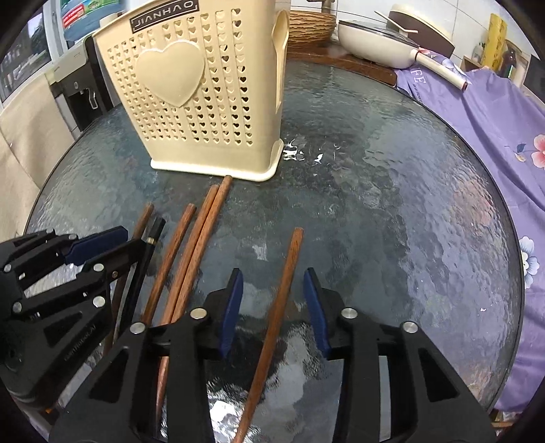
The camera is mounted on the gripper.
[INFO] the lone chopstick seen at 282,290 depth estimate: 12.4 cm
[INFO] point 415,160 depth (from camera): 20.0 cm
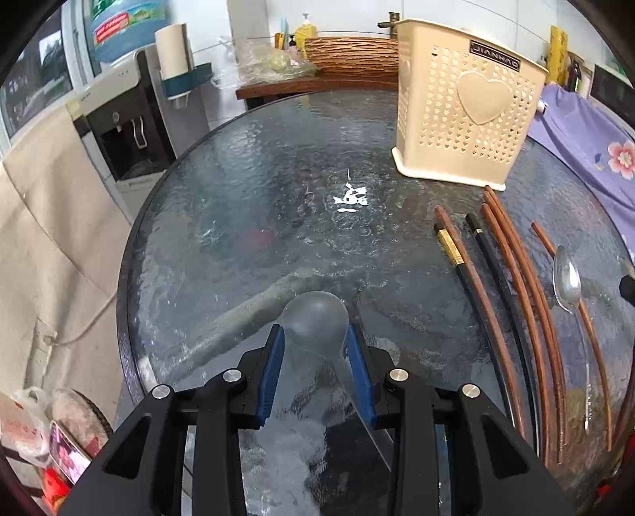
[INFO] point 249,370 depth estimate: 8.4 cm
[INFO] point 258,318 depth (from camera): 14.1 cm
